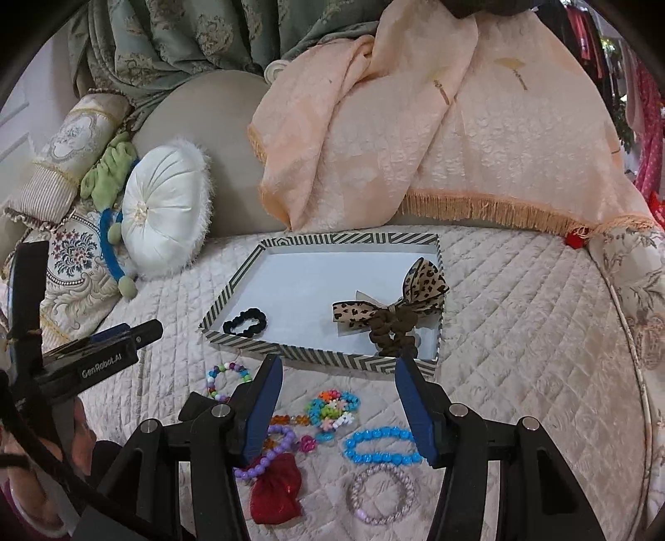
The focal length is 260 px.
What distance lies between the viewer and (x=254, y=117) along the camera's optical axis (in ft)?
1.525

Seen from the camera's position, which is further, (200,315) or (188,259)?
(188,259)

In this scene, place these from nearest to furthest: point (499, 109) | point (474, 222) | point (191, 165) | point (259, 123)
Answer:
point (499, 109) < point (474, 222) < point (259, 123) < point (191, 165)

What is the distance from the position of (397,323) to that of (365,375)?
0.226ft

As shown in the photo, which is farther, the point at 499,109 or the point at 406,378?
the point at 499,109

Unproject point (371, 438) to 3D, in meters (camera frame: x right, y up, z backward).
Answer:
(0.036, -0.137, -0.218)

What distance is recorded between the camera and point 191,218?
0.524 metres

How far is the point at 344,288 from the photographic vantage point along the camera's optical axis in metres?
0.388

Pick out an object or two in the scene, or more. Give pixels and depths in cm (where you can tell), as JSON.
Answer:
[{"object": "peach fringed throw", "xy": [457, 146], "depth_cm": 34.4}, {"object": "purple bracelet", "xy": [270, 456]}, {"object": "multicoloured bead bracelet", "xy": [229, 379]}, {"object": "round white cushion", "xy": [164, 217], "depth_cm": 50.7}, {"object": "lilac braided ring", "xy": [380, 495]}, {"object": "flower-bead bracelet", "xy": [333, 410]}]

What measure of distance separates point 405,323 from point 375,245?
0.625 feet

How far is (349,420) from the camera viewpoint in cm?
23.1

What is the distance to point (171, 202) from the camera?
1.637 ft

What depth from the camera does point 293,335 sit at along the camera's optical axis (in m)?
0.343

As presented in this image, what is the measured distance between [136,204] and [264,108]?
0.444m

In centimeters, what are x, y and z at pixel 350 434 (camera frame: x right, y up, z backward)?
(1.6, -13.9, -23.1)

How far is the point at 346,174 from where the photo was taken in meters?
0.454

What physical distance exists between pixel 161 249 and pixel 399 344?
1.944 ft

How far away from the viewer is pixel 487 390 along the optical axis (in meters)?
0.224
